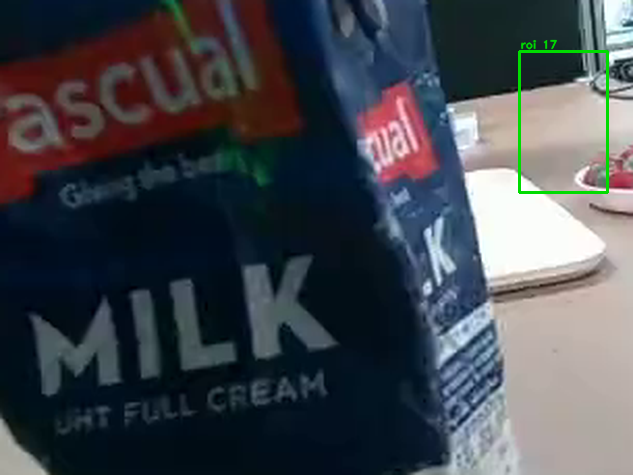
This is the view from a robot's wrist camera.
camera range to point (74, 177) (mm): 82
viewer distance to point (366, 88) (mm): 85
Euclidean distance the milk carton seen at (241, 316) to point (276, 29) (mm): 28
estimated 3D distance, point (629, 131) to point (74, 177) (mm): 1005
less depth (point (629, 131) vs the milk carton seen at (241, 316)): milk carton seen at (241, 316)
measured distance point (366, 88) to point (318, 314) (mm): 24
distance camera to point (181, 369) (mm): 84
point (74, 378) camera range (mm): 85
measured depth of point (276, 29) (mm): 77
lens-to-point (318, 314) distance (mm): 82
